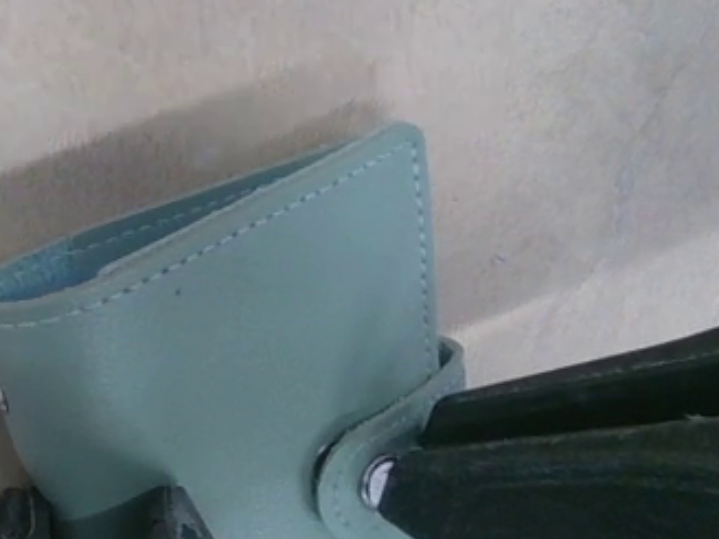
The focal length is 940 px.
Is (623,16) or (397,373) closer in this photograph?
(397,373)

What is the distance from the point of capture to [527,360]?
0.211 m

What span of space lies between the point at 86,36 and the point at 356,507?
0.286ft

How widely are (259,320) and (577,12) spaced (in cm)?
9.3

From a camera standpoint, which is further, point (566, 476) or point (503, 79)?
point (503, 79)

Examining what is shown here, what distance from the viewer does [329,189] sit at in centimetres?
14.3

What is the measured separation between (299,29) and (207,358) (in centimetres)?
5.5

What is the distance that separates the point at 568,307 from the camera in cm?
21.5

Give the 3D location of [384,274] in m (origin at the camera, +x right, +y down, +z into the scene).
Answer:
(0.003, 0.001, 0.154)

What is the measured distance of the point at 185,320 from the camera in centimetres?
13.0

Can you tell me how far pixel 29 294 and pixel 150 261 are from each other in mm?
18

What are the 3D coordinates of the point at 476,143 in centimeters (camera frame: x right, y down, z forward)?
(2.0, -2.3, 18.5)

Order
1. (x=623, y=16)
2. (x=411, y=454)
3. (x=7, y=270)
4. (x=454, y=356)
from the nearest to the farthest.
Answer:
(x=7, y=270), (x=411, y=454), (x=454, y=356), (x=623, y=16)

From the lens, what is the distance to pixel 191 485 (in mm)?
139

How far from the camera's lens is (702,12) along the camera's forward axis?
21.4 centimetres

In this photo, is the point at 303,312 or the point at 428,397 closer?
the point at 303,312

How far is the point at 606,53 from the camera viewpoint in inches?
7.87

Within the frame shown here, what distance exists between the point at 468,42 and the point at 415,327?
0.052 m

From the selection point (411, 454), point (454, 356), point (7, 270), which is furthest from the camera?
point (454, 356)

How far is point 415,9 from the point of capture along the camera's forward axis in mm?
168

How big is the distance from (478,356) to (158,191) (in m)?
0.084

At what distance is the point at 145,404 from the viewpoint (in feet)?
0.424

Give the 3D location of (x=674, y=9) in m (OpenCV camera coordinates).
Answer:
(0.060, -0.051, 0.208)
